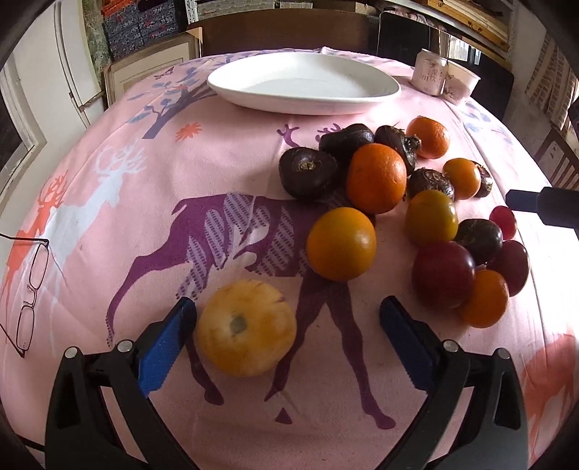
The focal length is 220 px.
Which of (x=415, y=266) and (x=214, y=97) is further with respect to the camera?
(x=214, y=97)

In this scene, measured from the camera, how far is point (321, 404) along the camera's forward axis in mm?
85

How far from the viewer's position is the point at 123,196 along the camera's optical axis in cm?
16.0

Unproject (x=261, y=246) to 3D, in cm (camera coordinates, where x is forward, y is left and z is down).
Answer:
(13.3, 1.6, 0.5)

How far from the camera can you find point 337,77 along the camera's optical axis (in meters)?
0.29

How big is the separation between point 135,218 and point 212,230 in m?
0.07

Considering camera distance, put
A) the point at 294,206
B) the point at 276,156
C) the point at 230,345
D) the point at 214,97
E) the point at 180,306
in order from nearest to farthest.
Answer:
the point at 230,345, the point at 180,306, the point at 294,206, the point at 276,156, the point at 214,97

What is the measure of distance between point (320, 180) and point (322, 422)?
0.14m

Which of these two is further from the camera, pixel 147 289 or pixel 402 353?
pixel 147 289

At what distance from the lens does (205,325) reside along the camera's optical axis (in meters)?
0.08

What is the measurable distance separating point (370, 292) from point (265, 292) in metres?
0.06

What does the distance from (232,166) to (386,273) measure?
139 mm

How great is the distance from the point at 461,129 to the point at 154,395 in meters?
0.44

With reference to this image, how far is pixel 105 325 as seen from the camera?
0.10m

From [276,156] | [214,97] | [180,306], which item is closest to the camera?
[180,306]

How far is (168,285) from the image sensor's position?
119 mm

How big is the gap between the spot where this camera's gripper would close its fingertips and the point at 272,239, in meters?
0.04

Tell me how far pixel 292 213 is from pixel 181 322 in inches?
3.73

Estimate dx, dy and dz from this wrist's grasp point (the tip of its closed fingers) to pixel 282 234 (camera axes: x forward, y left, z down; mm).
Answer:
(7, 3, -37)

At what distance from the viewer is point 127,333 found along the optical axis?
101mm

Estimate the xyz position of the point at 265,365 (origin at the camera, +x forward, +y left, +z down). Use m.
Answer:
(0.079, 0.009, 0.052)

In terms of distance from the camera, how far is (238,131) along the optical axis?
7.81 inches

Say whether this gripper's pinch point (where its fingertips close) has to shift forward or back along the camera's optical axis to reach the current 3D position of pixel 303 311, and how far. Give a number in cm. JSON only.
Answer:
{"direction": "back", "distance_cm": 1.8}

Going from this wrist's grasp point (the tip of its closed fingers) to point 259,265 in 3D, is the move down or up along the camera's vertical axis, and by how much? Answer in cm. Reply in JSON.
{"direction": "up", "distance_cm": 1.9}

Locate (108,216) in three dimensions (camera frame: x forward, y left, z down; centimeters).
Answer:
(14.8, 15.6, -1.9)

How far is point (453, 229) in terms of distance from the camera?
10.7 centimetres
